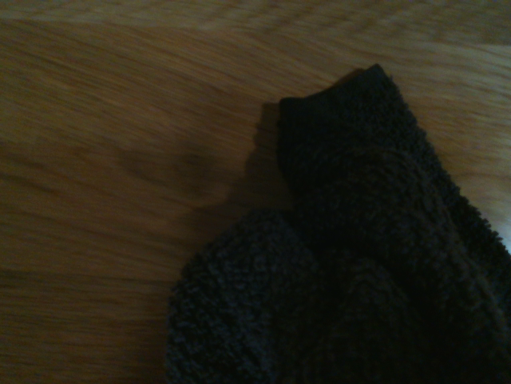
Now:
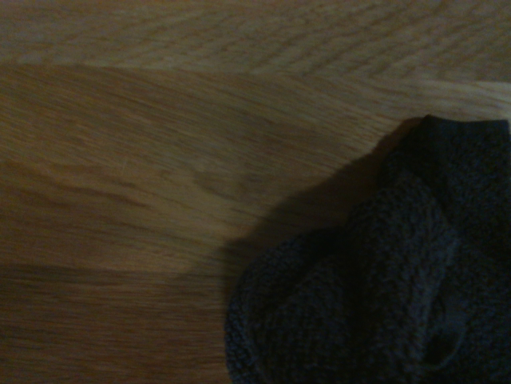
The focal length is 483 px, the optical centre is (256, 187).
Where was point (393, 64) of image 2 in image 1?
[376, 21]
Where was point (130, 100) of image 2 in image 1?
[47, 59]
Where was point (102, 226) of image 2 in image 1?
[1, 212]
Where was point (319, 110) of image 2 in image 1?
[280, 77]
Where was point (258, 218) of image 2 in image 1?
[195, 210]
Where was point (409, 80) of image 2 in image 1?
[397, 41]
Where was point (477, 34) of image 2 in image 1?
out of view
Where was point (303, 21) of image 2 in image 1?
out of view
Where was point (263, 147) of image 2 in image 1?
[206, 122]
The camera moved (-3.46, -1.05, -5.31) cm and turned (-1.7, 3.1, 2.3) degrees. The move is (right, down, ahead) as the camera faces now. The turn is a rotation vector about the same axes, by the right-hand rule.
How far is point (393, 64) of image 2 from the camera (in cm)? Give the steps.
Same point in image 1: (376, 21)
Lens distortion: small
Without the rotation = (376, 21) rotated by (1.7, -3.1, -2.3) degrees = (343, 3)
Parallax in y = 3 - 64 = -61 px
Pixels from centre = 3 - 187 = -184 px
Depth = (focal length * move down - pixels from centre * move ahead) / parallax = (483 * (-1.05) - (-184) * (-5.31)) / (-61) = (-507.15 - 977.04) / (-61) = -1484.19 / (-61) = 24.3 cm
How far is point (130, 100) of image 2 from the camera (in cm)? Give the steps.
Same point in image 1: (47, 59)
Lens distortion: small
Without the rotation = (47, 59) rotated by (1.7, -3.1, -2.3) degrees = (8, 49)
Parallax in x = 8 - 130 = -122 px
Pixels from centre = 8 - 256 = -248 px
Depth = (focal length * move right - pixels from centre * move ahead) / parallax = (483 * (-3.46) - (-248) * (-5.31)) / (-122) = (-1671.18 - 1316.88) / (-122) = -2988.06 / (-122) = 24.5 cm
